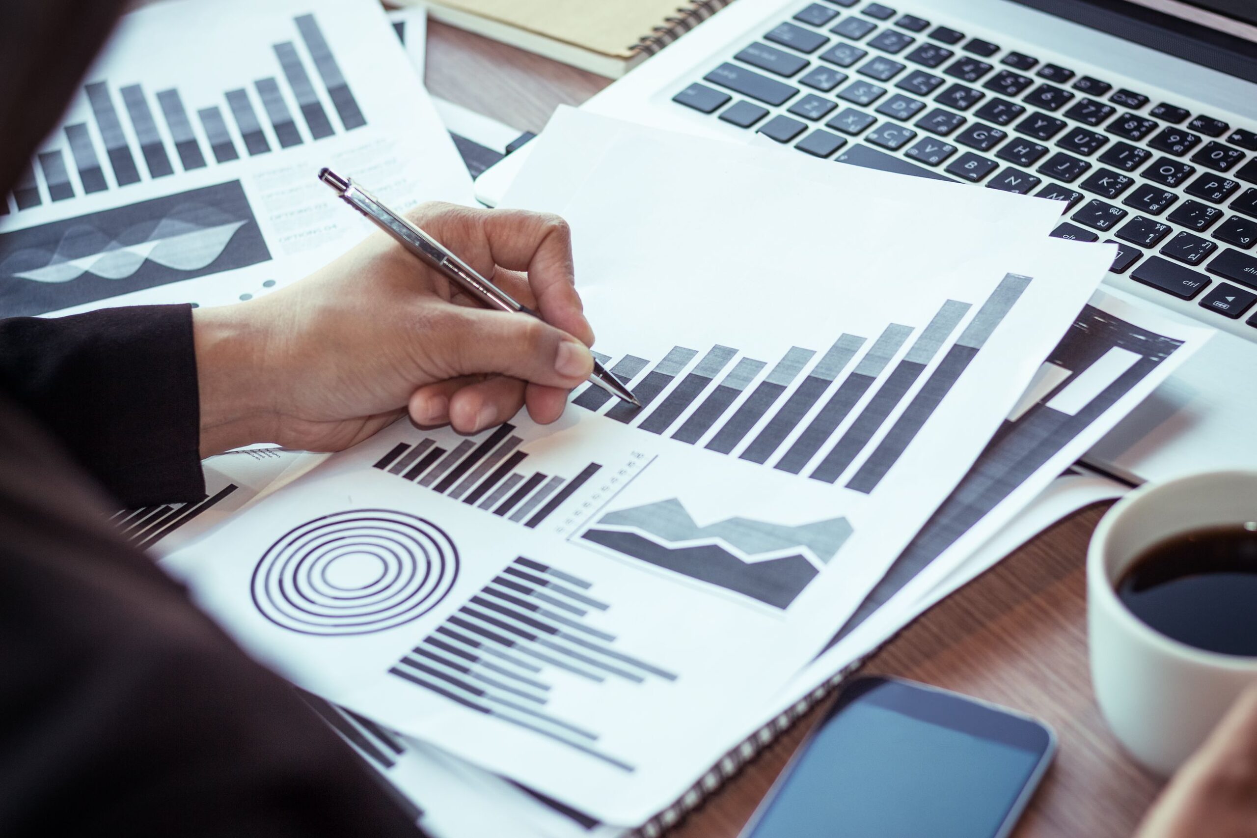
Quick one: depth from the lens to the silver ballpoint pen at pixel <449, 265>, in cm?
It's 56.2 cm away.

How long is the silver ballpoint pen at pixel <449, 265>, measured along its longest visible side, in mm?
I'd say 129 mm.

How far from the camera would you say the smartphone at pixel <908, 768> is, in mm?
Its depth is about 440 mm.

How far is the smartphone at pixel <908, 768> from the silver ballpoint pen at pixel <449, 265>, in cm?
My estimate is 22.6 cm.

